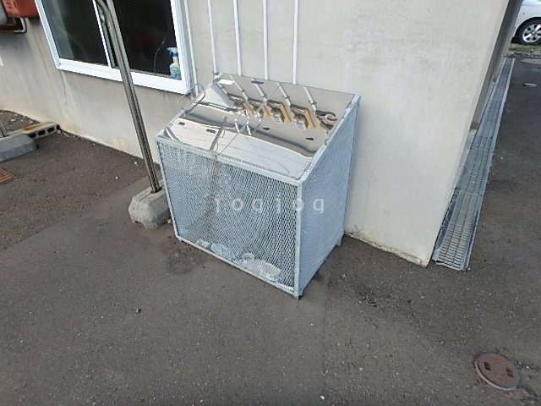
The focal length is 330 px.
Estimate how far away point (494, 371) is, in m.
1.505
